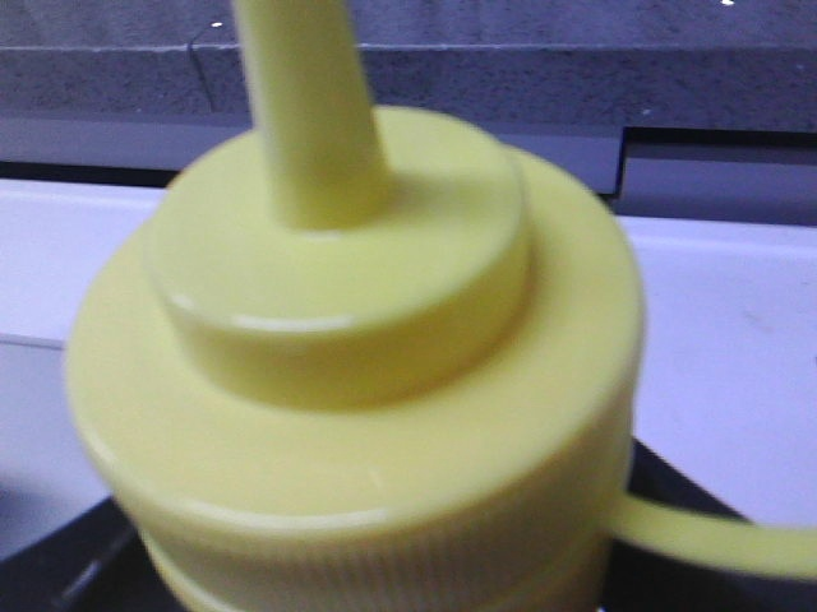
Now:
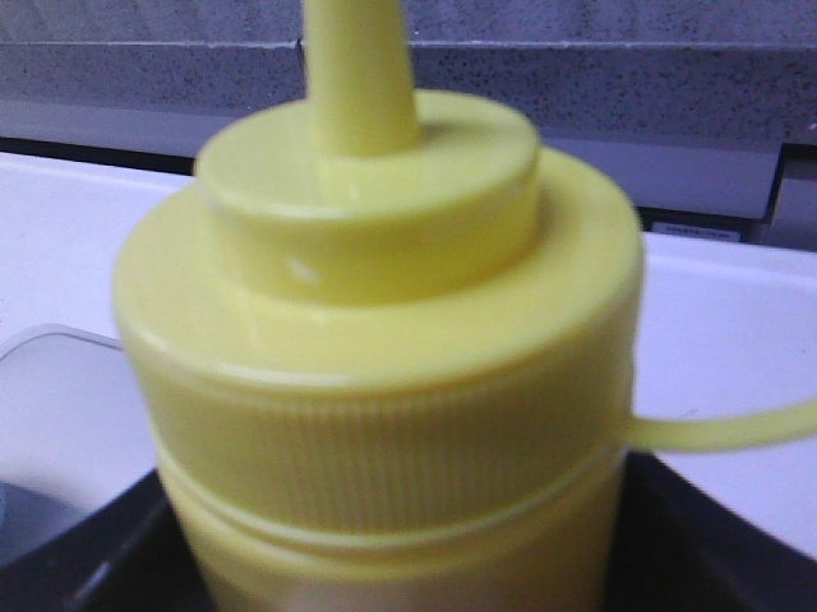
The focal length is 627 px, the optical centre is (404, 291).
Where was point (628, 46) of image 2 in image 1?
[497, 48]
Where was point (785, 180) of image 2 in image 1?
[629, 159]
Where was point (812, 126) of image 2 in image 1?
[645, 112]
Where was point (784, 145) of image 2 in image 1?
[625, 129]
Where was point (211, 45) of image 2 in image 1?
[95, 49]
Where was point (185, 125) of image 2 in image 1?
[65, 132]
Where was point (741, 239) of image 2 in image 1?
hidden
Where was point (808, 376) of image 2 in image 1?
[659, 315]
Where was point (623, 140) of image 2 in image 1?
[497, 130]
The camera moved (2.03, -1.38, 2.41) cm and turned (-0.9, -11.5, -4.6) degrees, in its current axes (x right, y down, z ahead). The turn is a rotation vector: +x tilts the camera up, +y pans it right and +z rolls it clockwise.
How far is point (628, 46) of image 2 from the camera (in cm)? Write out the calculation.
Same point in image 1: (497, 48)
Lens distortion: small
Corrected for the turn = (497, 48) rotated by (0.9, 11.5, 4.6) degrees = (654, 37)
Disparity in x = 654 - 628 = 26 px
Pixels from centre = 654 - 404 = 250 px
Depth = (focal length * move right - pixels from centre * move ahead) / disparity = (627 * 2.03 - 250 * 2.41) / 26 = (1272.81 - 602.5) / 26 = 670.31 / 26 = 25.8 cm
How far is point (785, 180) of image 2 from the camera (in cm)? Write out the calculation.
Same point in image 1: (629, 159)
Lens distortion: small
Corrected for the turn = (629, 159) rotated by (0.9, 11.5, 4.6) degrees = (797, 160)
Disparity in y = 160 - 180 = -20 px
Pixels from centre = 160 - 291 = -131 px
Depth = (focal length * move down - pixels from centre * move ahead) / disparity = (627 * (-1.38) - (-131) * 2.41) / (-20) = (-865.26 - (-315.71)) / (-20) = -549.55 / (-20) = 27.5 cm
